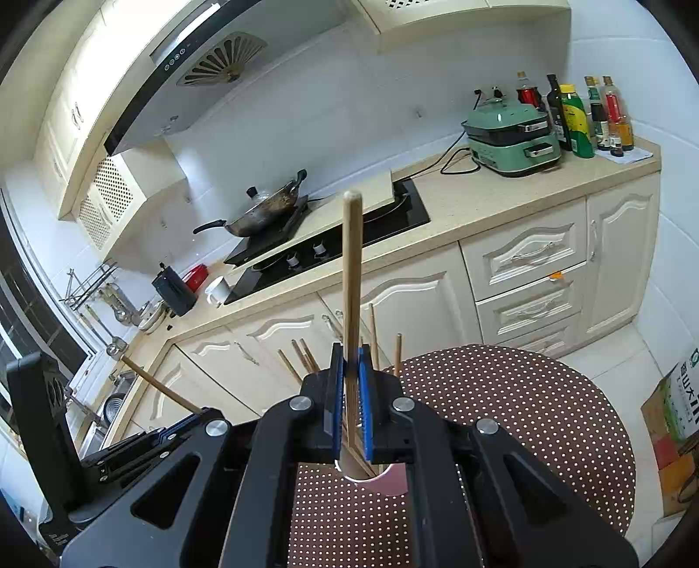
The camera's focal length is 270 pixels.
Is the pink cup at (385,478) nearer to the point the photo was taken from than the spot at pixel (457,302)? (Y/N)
Y
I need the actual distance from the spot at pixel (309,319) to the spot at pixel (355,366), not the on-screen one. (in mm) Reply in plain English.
As the crow flies, the spot at pixel (309,319) to the spot at pixel (355,366) is 718 millimeters.
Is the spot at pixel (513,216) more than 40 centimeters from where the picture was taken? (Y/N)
Y
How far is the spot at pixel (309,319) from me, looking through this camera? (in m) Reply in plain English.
Along the camera's viewing axis, the spot at pixel (309,319) is 0.816 meters out.
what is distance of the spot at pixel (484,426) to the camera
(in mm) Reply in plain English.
Relative to the camera, the spot at pixel (484,426) sits at a depth of 65 millimeters.
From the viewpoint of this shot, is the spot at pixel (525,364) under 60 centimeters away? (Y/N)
Y
